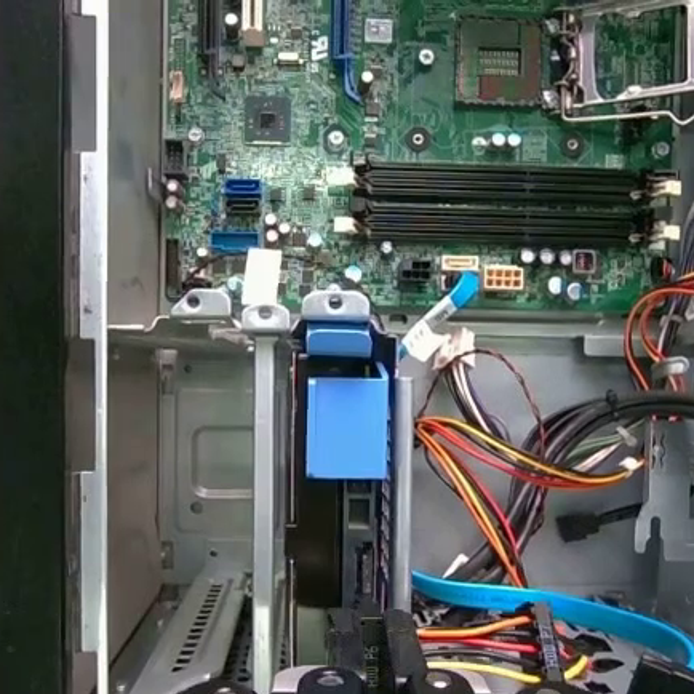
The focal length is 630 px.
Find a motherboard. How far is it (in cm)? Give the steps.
Location: (384, 143)
Endpoints: (163, 155), (670, 155)
Apparent size = 670 − 163 = 507 px
Physical size ≈ 24.5 cm
Distance = focal length × physical size / apparent size = 630 × 24.5 / 507 = 30.4 cm
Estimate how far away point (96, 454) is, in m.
0.154
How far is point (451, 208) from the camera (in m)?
0.301
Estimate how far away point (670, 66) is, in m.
0.305
